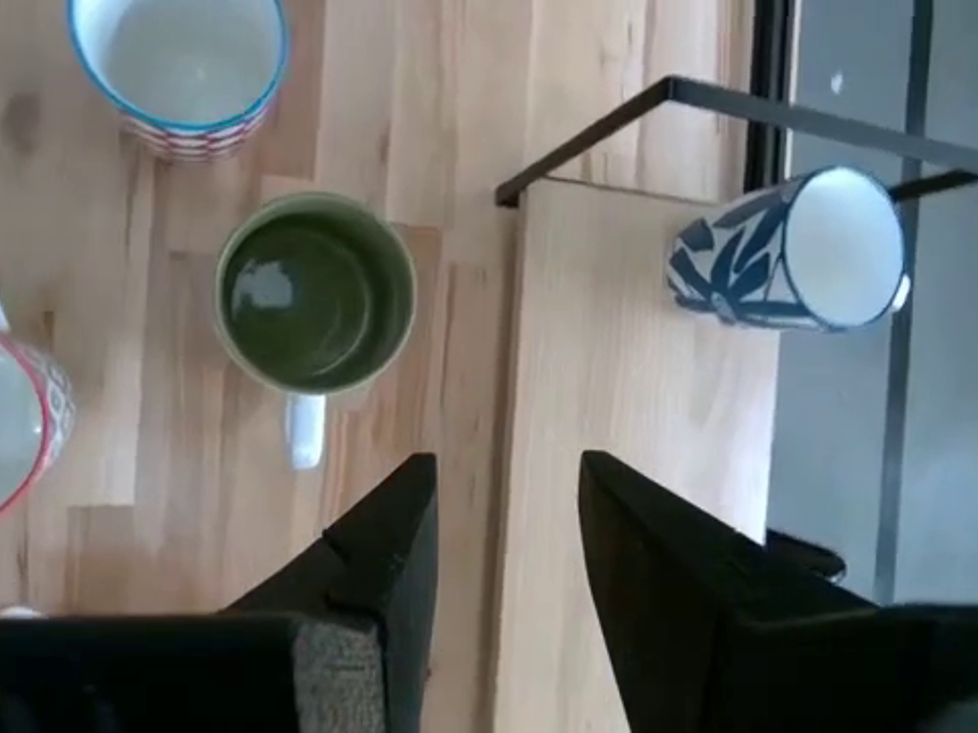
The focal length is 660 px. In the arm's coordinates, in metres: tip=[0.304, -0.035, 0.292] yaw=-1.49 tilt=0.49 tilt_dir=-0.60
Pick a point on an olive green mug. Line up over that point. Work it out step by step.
Olive green mug: pixel (314, 286)
Going straight down, the gripper lands at: (329, 412)
Error right in the picture ≈ 0.001 m
Error up in the picture ≈ 0.071 m
Picture right, in the arm's axes = (cos(yaw), sin(yaw)) = (cos(-1.49), sin(-1.49)) = (0.081, -0.997)
Picture up, in the arm's axes = (-sin(yaw), cos(yaw)) = (0.997, 0.081)
Move = error right × picture right + error up × picture up = 0.001 × (0.081, -0.997) + 0.071 × (0.997, 0.081) = (0.071, 0.005) m
New position = tip + move = (0.304, -0.035) + (0.071, 0.005) = (0.375, -0.030) m
Distance to move = √(0.071² + 0.005²) = 0.071 m
Lined up before moving (within 0.02 m)? 0.071 ≥ 0.02, so no
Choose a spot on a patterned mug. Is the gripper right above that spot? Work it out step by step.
Patterned mug: pixel (791, 261)
Going straight down, the gripper lands at: (329, 412)
Error right in the picture ≈ 0.211 m
Error up in the picture ≈ 0.073 m
Picture right, in the arm's axes = (cos(yaw), sin(yaw)) = (cos(-1.49), sin(-1.49)) = (0.081, -0.997)
Picture up, in the arm's axes = (-sin(yaw), cos(yaw)) = (0.997, 0.081)
Move = error right × picture right + error up × picture up = 0.211 × (0.081, -0.997) + 0.073 × (0.997, 0.081) = (0.090, -0.204) m
New position = tip + move = (0.304, -0.035) + (0.090, -0.204) = (0.394, -0.239) m
Distance to move = √(0.090² + (-0.204)²) = 0.223 m
Lined up (within 0.02 m)? 0.223 ≥ 0.02, so no
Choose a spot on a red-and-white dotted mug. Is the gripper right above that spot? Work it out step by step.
Red-and-white dotted mug: pixel (184, 58)
Going straight down, the gripper lands at: (329, 412)
Error right in the picture ≈ -0.072 m
Error up in the picture ≈ 0.195 m
Picture right, in the arm's axes = (cos(yaw), sin(yaw)) = (cos(-1.49), sin(-1.49)) = (0.081, -0.997)
Picture up, in the arm's axes = (-sin(yaw), cos(yaw)) = (0.997, 0.081)
Move = error right × picture right + error up × picture up = -0.072 × (0.081, -0.997) + 0.195 × (0.997, 0.081) = (0.189, 0.088) m
New position = tip + move = (0.304, -0.035) + (0.189, 0.088) = (0.493, 0.053) m
Distance to move = √(0.189² + 0.088²) = 0.208 m
Lined up (within 0.02 m)? 0.208 ≥ 0.02, so no
